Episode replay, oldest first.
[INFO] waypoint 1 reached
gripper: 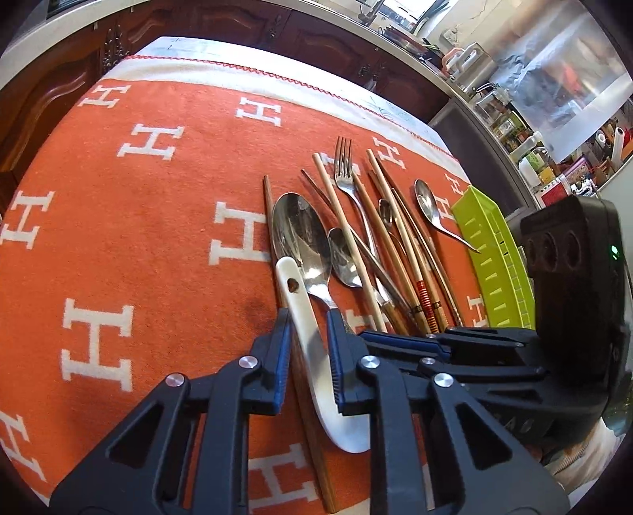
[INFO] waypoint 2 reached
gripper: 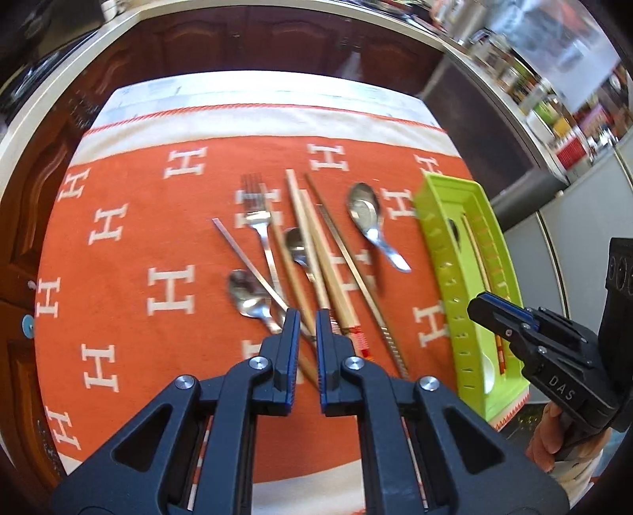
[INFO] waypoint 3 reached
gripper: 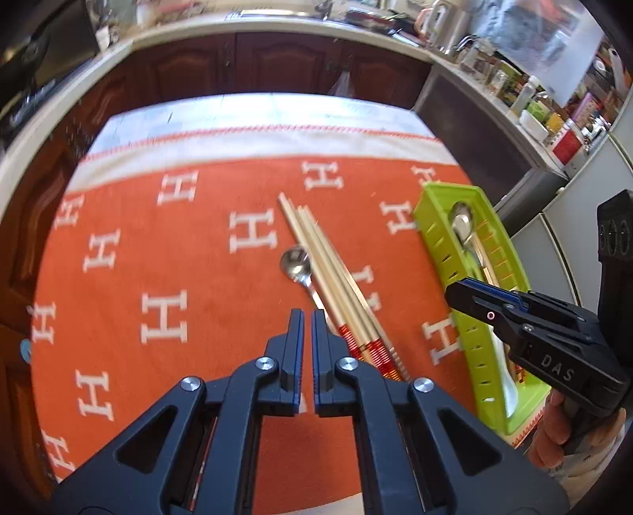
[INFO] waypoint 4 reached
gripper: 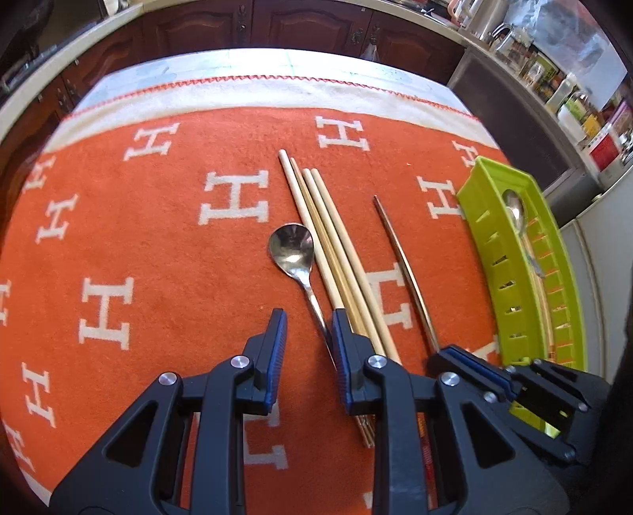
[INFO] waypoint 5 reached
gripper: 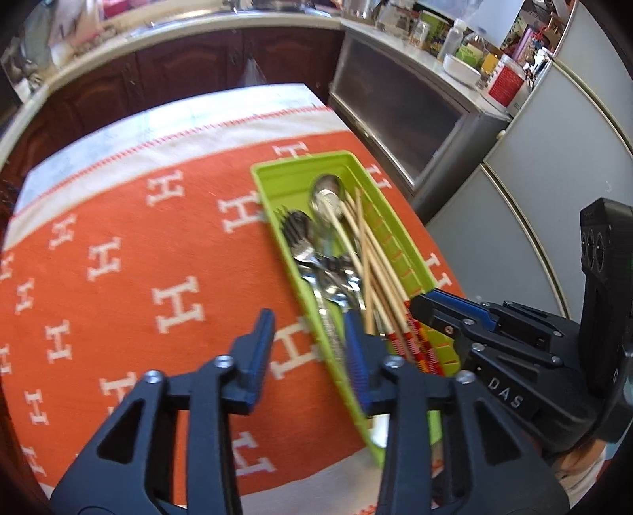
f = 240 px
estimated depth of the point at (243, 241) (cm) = 24.1
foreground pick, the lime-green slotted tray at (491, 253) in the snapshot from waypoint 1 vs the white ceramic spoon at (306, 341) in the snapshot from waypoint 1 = white ceramic spoon
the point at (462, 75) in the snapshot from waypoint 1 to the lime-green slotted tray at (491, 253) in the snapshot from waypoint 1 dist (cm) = 109.6
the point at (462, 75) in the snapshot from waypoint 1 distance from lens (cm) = 75.9
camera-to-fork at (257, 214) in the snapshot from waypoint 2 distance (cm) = 23.9
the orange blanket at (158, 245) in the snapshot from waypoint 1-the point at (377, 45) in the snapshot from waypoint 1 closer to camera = orange blanket at (158, 245) in the snapshot from waypoint 1
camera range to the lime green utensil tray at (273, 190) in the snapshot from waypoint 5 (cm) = 26.2
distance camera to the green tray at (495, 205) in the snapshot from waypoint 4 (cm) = 15.0
